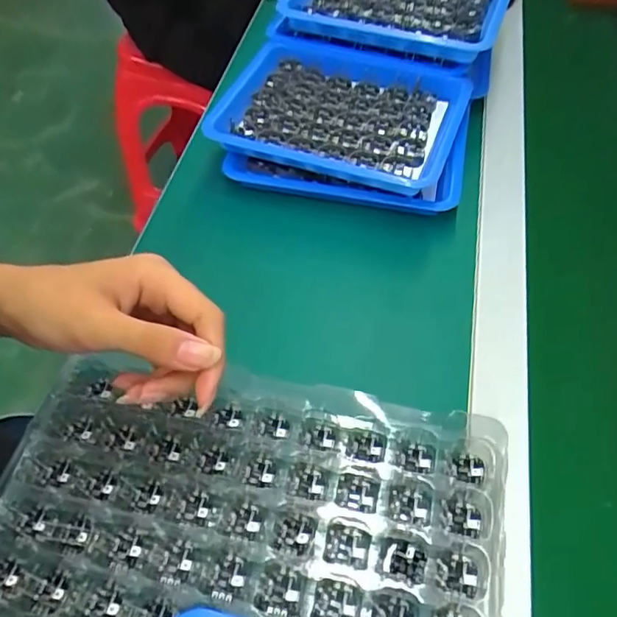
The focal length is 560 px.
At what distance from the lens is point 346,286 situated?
0.600 m

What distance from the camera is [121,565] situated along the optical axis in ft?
1.071

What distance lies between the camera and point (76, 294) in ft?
0.940

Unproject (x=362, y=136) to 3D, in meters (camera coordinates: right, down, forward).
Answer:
(0.048, -0.151, 0.489)

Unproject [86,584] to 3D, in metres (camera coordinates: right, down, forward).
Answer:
(-0.128, 0.160, 0.321)

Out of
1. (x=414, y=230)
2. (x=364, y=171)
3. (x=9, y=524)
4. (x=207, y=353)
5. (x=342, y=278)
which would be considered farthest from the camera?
(x=342, y=278)

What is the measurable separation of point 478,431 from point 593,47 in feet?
2.019

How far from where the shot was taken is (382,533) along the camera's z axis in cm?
32.5

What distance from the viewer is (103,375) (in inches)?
15.54

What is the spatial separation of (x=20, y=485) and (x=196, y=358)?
16.0 cm

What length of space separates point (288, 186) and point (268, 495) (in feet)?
0.908

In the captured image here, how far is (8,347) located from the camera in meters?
1.267

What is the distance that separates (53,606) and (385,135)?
434mm

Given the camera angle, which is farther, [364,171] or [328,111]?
[328,111]

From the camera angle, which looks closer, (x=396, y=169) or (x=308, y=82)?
(x=396, y=169)

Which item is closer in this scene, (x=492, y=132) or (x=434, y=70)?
(x=434, y=70)

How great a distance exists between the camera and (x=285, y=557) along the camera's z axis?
12.73 inches

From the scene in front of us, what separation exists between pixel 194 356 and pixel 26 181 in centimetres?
160.5

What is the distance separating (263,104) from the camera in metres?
0.542

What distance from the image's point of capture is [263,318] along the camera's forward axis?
0.658 meters

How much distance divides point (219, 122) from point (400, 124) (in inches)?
6.55

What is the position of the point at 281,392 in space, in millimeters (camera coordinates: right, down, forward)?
(-18, 56, 370)

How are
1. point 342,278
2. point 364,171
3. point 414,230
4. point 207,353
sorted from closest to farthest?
point 207,353 → point 364,171 → point 414,230 → point 342,278
